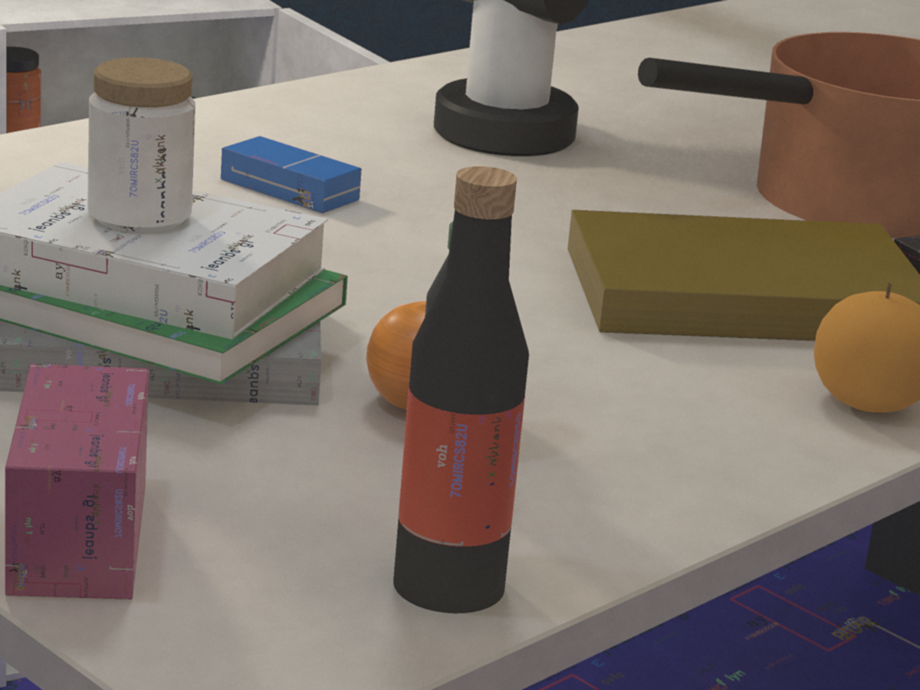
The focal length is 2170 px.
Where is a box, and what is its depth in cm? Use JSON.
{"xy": [728, 272], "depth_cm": 153.5}
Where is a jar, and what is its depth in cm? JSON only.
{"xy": [141, 145], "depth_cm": 132.9}
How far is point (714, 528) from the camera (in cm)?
124.4
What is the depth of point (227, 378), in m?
1.30
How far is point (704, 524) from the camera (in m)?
1.25
